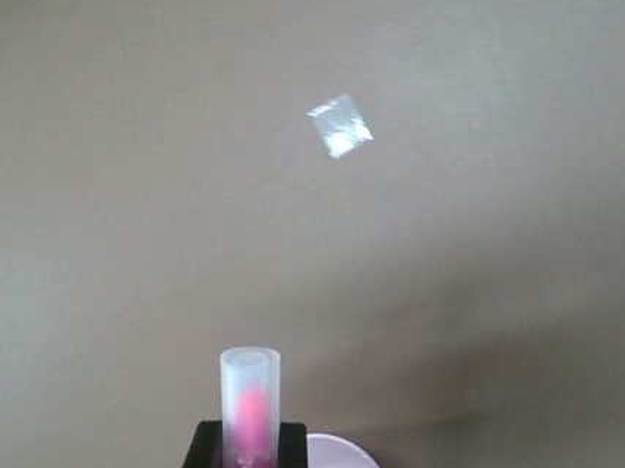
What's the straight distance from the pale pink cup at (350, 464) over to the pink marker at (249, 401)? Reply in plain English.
The pale pink cup at (350, 464) and the pink marker at (249, 401) are 0.209 m apart.
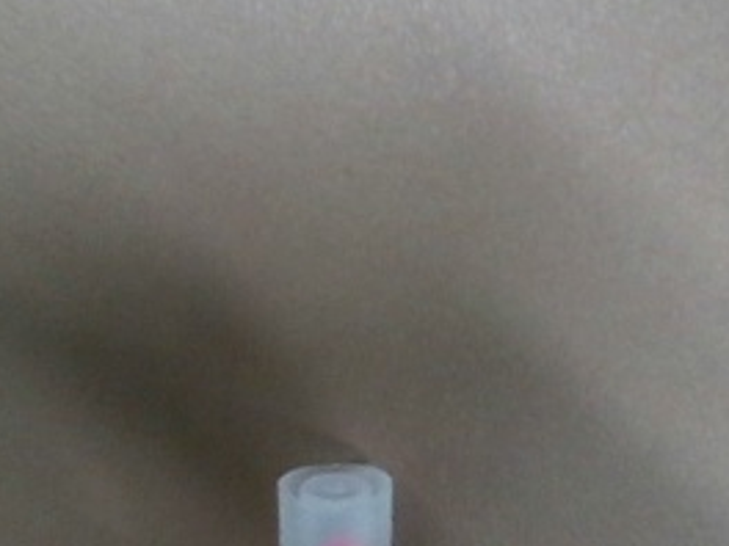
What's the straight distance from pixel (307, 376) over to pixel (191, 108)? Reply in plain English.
Pixel (307, 376) and pixel (191, 108) are 0.038 m apart.
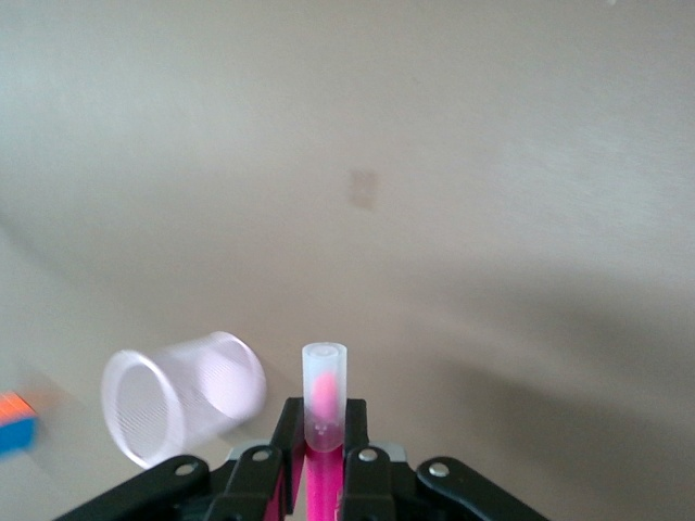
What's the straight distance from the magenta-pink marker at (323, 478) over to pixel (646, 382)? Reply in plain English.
The magenta-pink marker at (323, 478) and pixel (646, 382) are 0.205 m apart.
